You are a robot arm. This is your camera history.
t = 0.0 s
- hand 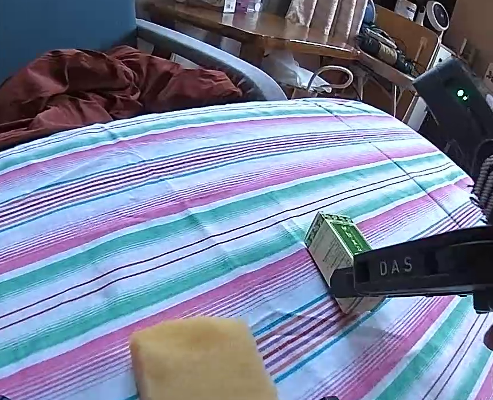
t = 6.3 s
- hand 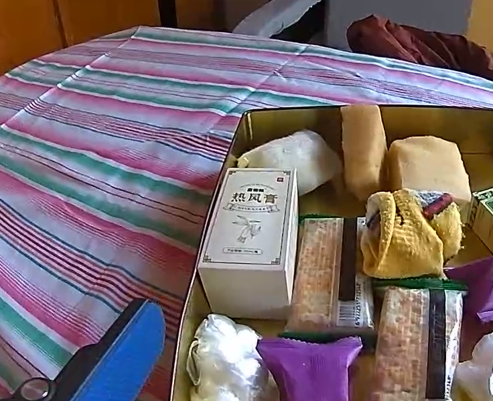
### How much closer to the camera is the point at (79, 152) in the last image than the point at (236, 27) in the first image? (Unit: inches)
16.2 inches

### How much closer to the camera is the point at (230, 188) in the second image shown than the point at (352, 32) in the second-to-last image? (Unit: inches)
48.2 inches

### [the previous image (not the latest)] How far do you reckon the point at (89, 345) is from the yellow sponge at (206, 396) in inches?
3.0 inches

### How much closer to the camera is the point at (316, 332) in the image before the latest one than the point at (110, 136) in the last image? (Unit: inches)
9.7 inches

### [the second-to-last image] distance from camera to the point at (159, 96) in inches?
21.9 inches

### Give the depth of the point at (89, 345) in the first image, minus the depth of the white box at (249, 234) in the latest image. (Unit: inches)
-3.3 inches

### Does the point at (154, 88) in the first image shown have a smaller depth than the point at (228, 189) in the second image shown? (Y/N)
N

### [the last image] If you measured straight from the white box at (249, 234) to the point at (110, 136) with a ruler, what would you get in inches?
11.1 inches

